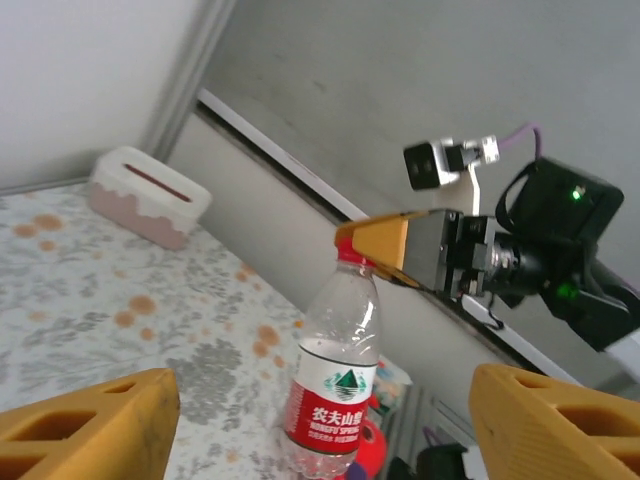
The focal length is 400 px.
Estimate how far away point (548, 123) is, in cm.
66.9
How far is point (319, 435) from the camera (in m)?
0.275
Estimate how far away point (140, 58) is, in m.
0.725
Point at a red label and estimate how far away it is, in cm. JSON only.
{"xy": [334, 386], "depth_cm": 27.4}
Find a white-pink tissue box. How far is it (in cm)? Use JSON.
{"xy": [149, 195], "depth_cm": 67.0}
